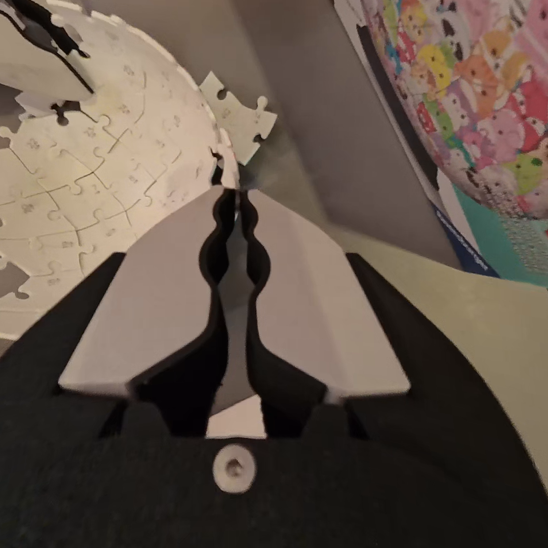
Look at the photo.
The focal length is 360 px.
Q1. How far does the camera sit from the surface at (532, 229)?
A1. 102 mm.

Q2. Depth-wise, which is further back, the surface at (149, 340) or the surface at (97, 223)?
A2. The surface at (97, 223).

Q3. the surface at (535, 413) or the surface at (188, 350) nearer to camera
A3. The surface at (188, 350).

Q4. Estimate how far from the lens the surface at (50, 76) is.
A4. 136 mm.

